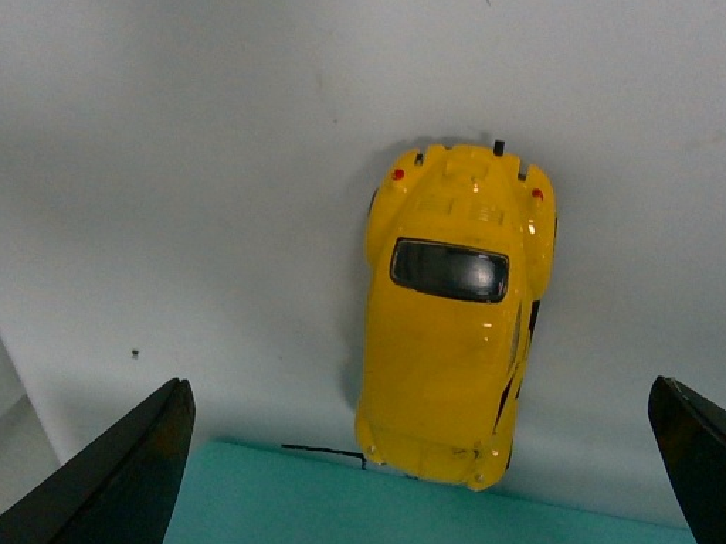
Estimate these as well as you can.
depth to the toy @ (x=460, y=313): 13.0 cm
3D distance between the surface at (x=217, y=44) and the surface at (x=149, y=38): 2.1 cm
the surface at (x=187, y=262) camera range: 19.2 cm
closer to camera (the surface at (x=149, y=38) vs the surface at (x=7, y=378)): The surface at (x=149, y=38)
the surface at (x=275, y=397) depth (from camera): 21.4 cm
farthest of the surface at (x=560, y=462) and the surface at (x=217, y=44): The surface at (x=560, y=462)
the surface at (x=236, y=387) depth (from camera): 21.7 cm
